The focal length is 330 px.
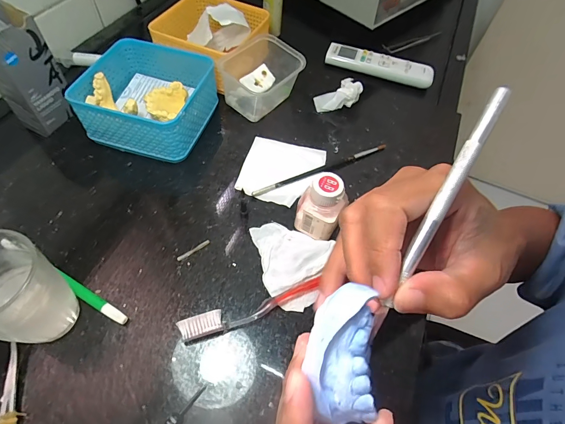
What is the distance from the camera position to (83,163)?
1.245ft

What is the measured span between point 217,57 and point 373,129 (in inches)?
8.80

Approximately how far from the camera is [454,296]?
148mm

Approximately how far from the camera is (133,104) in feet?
1.209

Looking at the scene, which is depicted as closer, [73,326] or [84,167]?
[73,326]

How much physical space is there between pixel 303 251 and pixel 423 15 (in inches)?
25.81

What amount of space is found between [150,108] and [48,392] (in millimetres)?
296

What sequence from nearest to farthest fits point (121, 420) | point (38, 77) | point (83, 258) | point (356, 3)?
point (121, 420) < point (83, 258) < point (38, 77) < point (356, 3)

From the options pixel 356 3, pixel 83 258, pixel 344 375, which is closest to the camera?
pixel 344 375

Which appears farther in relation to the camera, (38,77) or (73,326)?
(38,77)

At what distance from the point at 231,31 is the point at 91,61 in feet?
0.699

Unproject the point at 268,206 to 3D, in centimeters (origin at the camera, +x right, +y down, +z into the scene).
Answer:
(-1.6, -0.6, 36.6)

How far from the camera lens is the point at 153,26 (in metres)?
0.426

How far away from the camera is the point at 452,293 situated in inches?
5.85

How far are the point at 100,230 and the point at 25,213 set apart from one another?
7.8 centimetres

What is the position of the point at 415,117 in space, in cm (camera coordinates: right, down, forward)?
(19.5, -13.8, 47.9)

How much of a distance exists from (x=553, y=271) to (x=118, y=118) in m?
0.465

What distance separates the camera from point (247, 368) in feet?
0.903

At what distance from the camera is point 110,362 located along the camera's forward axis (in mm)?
271

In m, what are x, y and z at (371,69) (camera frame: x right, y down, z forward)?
(0.147, -0.234, 0.538)

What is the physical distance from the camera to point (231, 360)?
0.278 meters

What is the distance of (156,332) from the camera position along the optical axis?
286 millimetres

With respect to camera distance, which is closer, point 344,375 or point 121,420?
point 344,375
